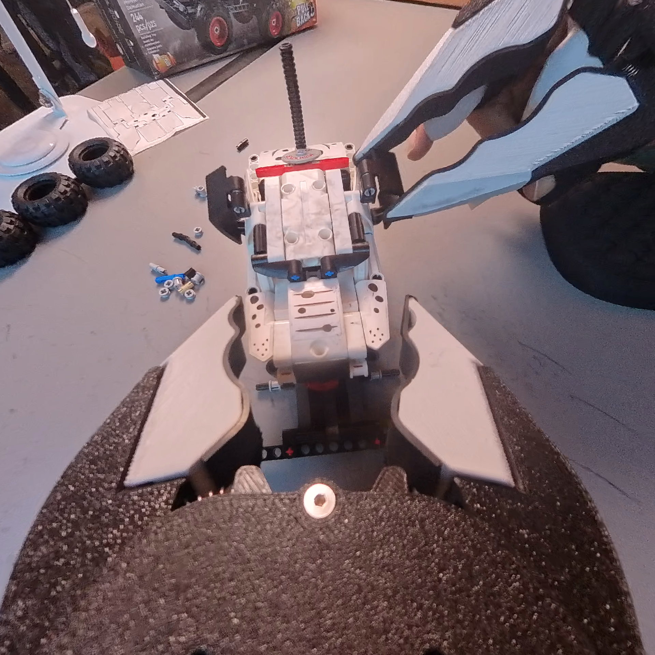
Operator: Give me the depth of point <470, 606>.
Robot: approx. 40 millimetres
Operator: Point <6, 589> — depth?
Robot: approx. 139 millimetres
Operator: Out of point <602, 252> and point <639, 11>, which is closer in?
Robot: point <639, 11>
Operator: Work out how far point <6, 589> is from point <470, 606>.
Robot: approx. 227 millimetres
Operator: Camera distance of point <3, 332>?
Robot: approx. 217 millimetres
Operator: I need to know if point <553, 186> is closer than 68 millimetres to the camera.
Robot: no
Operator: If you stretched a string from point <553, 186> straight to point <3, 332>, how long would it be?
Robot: approx. 383 millimetres
